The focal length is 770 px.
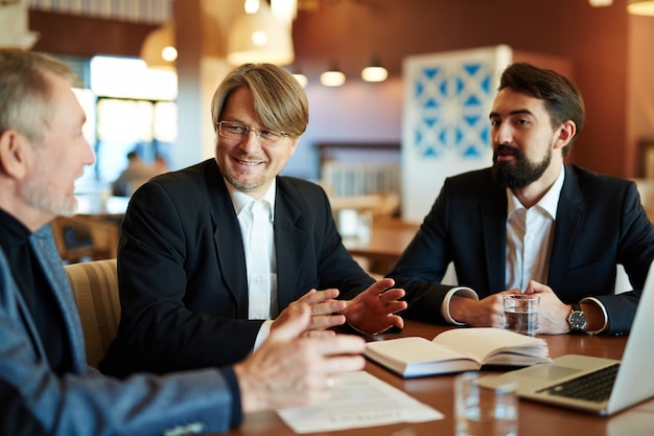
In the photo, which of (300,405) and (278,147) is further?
(278,147)

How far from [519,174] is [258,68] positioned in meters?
0.88

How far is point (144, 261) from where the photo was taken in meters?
1.91

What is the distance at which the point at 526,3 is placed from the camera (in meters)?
8.79

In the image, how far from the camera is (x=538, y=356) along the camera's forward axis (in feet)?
5.40

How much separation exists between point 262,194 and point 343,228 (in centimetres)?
223

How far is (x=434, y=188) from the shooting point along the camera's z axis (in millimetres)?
8438

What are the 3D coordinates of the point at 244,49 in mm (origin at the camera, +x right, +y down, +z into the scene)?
(-539, -1105, 5082)

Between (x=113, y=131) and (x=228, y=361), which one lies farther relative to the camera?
(x=113, y=131)

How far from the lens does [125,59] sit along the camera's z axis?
13914mm

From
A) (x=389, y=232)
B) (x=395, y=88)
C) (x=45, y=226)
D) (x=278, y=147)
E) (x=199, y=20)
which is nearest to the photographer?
(x=45, y=226)

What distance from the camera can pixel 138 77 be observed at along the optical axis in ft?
47.0

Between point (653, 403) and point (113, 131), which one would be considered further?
point (113, 131)

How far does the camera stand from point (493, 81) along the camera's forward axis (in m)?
7.64

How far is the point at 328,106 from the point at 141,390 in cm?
1195

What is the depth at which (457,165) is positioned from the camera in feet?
26.7

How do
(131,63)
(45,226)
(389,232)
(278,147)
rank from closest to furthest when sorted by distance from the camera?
(45,226)
(278,147)
(389,232)
(131,63)

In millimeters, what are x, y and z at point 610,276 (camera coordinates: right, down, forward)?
(862, 178, 2350)

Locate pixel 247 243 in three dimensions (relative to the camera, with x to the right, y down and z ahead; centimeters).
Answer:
(-23, 7, 218)

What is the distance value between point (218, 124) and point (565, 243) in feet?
3.61

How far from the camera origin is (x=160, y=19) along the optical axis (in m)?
12.7

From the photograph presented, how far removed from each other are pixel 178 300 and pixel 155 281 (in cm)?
7

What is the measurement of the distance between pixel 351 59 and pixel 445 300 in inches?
398
